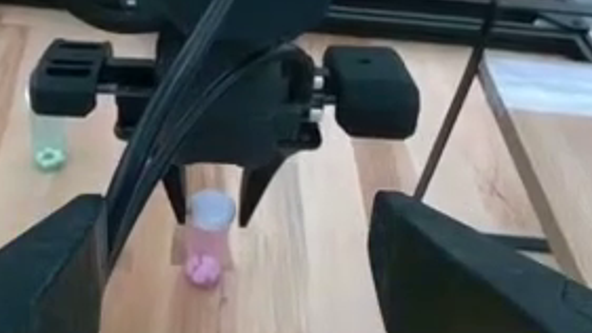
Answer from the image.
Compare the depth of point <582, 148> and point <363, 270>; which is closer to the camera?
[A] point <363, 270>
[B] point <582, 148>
B
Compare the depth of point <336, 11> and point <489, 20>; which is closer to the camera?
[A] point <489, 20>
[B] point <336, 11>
A
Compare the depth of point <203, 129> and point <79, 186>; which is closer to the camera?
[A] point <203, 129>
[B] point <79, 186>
A
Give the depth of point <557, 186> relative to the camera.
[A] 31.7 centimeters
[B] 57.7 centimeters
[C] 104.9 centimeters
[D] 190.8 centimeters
A
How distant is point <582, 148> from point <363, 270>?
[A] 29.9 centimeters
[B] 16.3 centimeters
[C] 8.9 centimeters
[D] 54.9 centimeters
B
